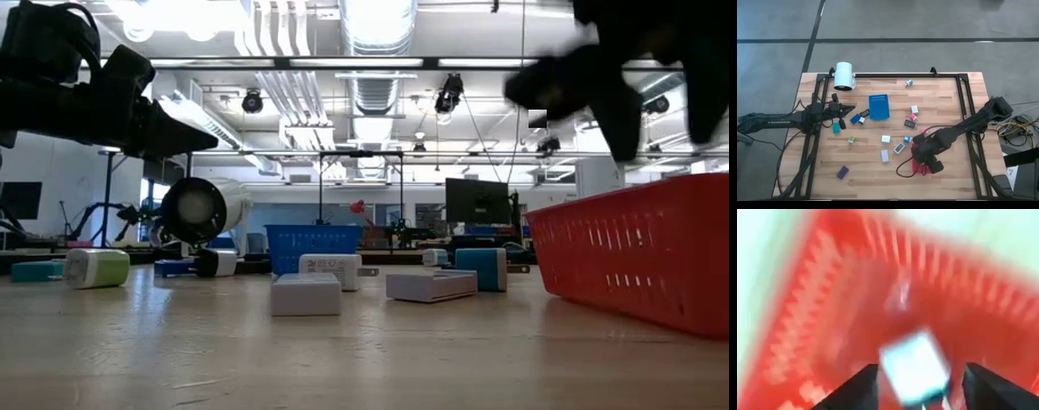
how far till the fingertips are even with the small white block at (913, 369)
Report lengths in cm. 4.8 cm
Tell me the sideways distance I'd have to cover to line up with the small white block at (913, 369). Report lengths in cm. left by 0.3 cm
